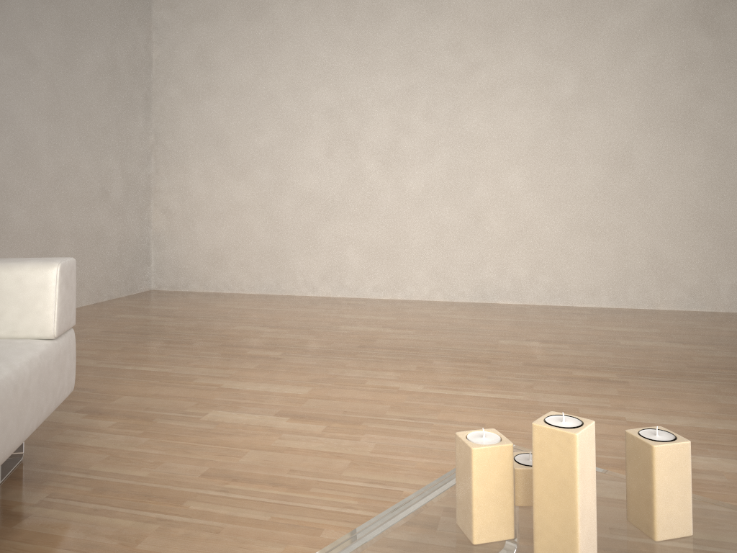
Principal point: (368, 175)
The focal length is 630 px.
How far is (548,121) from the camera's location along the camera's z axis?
436cm

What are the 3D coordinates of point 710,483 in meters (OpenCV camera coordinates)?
(0.89, 0.80, 1.64)

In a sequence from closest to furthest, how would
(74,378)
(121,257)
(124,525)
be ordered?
(124,525) → (74,378) → (121,257)

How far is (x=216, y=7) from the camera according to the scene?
5.07 m

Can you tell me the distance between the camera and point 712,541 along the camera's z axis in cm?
90

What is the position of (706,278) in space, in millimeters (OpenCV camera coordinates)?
(2182, 663, 4069)

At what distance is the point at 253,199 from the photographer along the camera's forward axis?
4931mm

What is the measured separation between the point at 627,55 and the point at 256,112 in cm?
273

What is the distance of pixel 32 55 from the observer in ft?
13.0

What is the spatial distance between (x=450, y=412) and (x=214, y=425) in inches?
31.5

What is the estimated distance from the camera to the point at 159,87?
5186 mm

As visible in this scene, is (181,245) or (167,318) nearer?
(167,318)

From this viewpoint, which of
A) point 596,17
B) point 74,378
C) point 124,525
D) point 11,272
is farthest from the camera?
point 596,17

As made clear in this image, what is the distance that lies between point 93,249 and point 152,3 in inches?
82.4

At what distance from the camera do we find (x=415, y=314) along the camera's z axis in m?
4.02

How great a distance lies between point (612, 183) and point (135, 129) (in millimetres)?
3580

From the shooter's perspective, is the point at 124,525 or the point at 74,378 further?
the point at 74,378

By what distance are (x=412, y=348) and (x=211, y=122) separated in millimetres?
2751

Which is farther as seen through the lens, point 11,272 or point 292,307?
point 292,307

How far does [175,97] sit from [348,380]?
10.9 feet

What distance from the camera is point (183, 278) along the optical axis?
5071 millimetres

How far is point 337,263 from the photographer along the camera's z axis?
4733 millimetres

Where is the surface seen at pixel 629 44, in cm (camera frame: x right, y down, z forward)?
(175, -88, 424)
